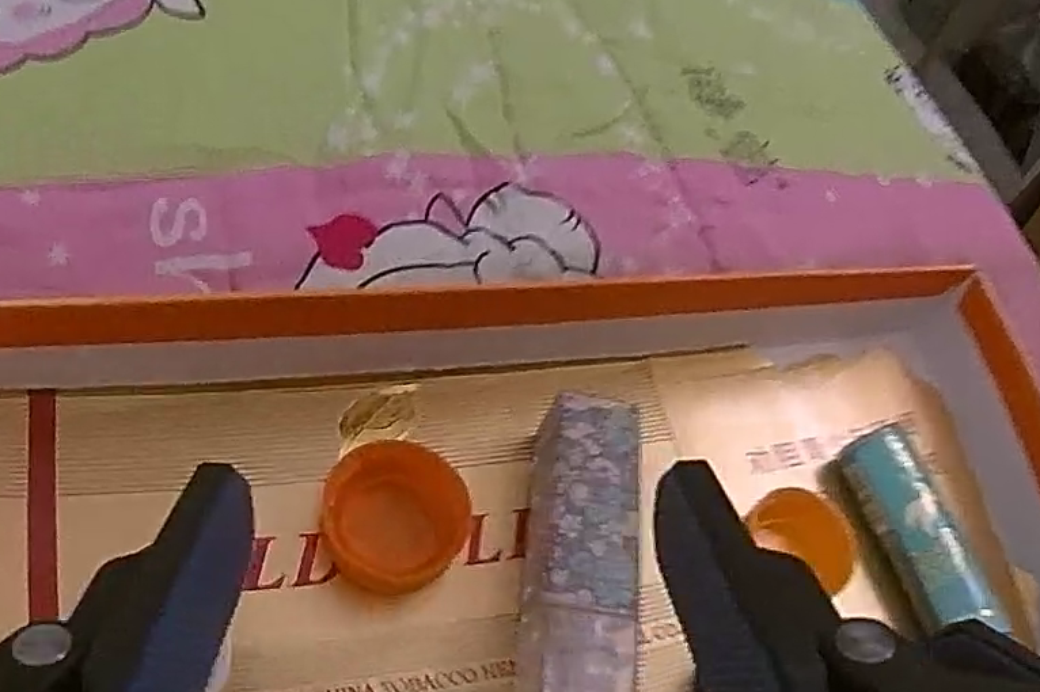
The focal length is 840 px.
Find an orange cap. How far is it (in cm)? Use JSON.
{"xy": [397, 504], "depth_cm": 16.8}
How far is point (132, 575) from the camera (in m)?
0.087
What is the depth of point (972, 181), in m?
0.321
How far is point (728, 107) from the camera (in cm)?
29.5
